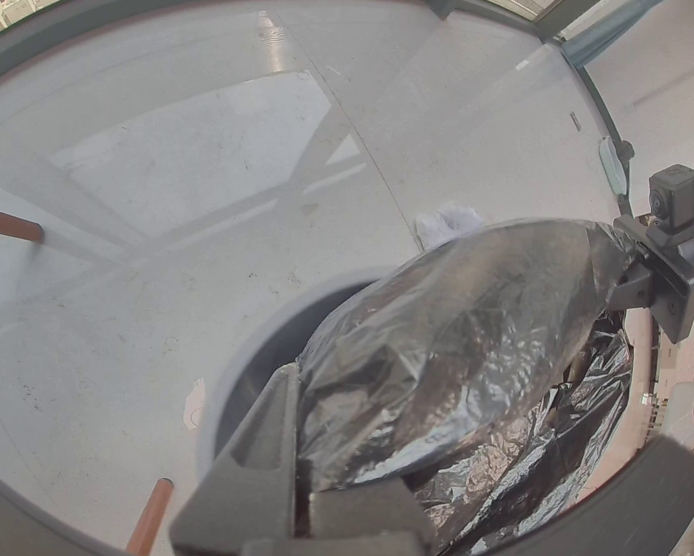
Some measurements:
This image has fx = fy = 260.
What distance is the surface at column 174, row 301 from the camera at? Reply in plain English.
Looks like 30.7 centimeters.
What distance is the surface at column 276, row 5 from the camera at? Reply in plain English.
Looks like 37.9 centimeters.
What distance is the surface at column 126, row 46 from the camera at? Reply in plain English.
Looks like 24.5 centimeters.
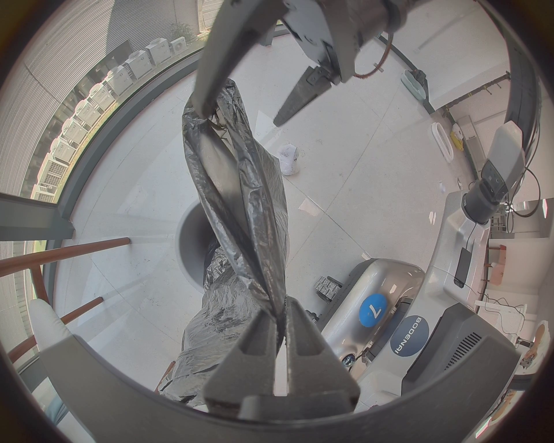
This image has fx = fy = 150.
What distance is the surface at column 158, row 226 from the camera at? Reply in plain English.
Looks like 45.3 centimeters.
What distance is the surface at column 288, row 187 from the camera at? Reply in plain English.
Looks like 57.2 centimeters.
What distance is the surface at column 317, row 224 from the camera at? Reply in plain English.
Looks like 58.9 centimeters.
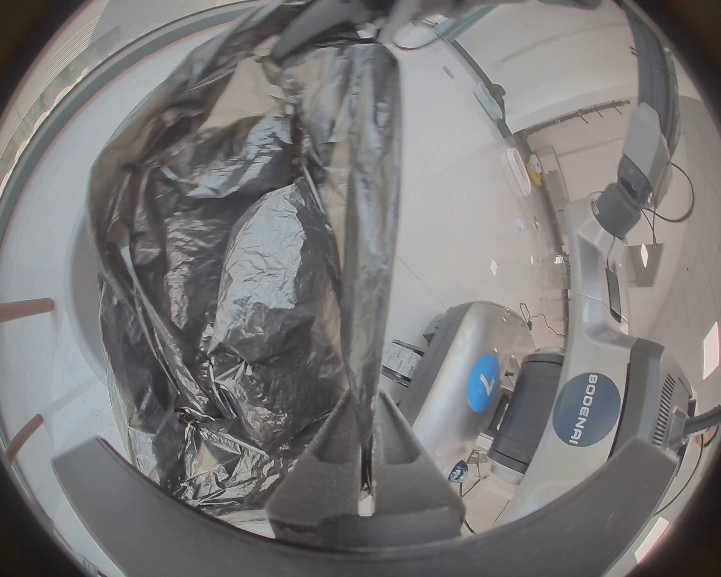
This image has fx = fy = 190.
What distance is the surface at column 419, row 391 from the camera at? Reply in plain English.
Looks like 29.1 centimeters.
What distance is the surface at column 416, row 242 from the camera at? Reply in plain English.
Looks like 55.9 centimeters.
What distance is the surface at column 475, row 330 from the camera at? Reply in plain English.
Looks like 31.1 centimeters.
